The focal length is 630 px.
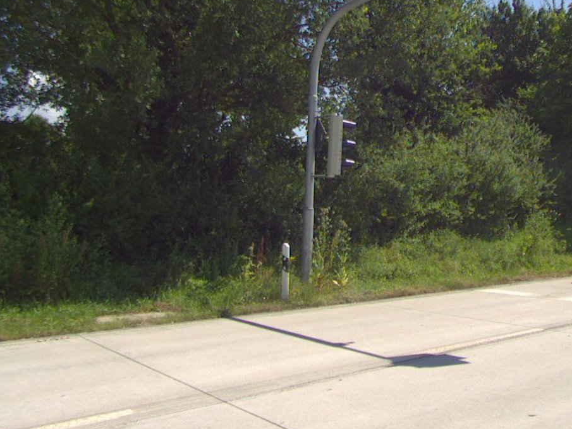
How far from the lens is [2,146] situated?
13084 mm

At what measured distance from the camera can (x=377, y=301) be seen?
36.6 ft

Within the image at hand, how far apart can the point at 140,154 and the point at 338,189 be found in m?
5.00

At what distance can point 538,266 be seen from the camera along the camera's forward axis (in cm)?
1850

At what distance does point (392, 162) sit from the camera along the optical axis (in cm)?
1725

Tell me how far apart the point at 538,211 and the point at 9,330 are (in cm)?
1959

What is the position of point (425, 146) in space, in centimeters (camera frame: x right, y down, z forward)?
(467, -219, 2060)

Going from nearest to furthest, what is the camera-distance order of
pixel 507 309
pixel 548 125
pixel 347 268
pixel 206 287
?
pixel 507 309 < pixel 206 287 < pixel 347 268 < pixel 548 125

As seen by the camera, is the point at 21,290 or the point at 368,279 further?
the point at 368,279

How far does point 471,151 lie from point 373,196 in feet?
15.4

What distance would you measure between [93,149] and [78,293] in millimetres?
3951

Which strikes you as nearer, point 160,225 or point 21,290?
point 21,290

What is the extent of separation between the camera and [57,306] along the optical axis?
9.61 m

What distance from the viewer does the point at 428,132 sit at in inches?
735

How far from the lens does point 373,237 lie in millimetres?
16896

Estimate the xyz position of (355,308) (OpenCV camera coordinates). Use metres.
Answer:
(1.19, 1.51, 10.49)

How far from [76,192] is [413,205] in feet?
29.7

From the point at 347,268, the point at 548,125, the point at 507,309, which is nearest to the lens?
the point at 507,309

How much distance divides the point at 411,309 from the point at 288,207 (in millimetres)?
5747

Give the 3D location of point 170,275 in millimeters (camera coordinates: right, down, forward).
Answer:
(-2233, 1150, 12678)

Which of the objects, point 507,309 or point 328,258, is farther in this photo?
point 328,258

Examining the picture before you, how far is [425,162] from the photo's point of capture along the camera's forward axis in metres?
17.2

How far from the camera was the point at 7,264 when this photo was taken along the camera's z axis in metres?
11.9
